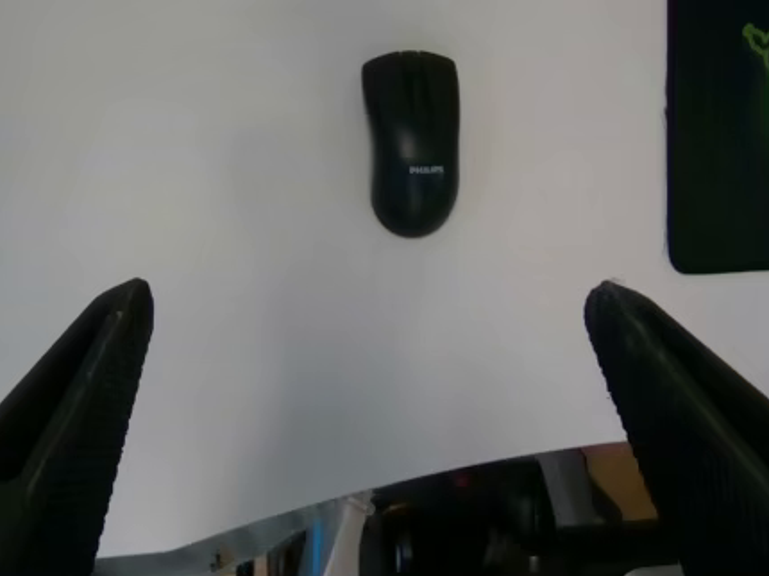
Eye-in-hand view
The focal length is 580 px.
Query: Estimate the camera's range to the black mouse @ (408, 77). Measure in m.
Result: 0.339 meters
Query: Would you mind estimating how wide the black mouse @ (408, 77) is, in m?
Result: 0.049 meters
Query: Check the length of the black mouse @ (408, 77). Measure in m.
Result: 0.108 meters
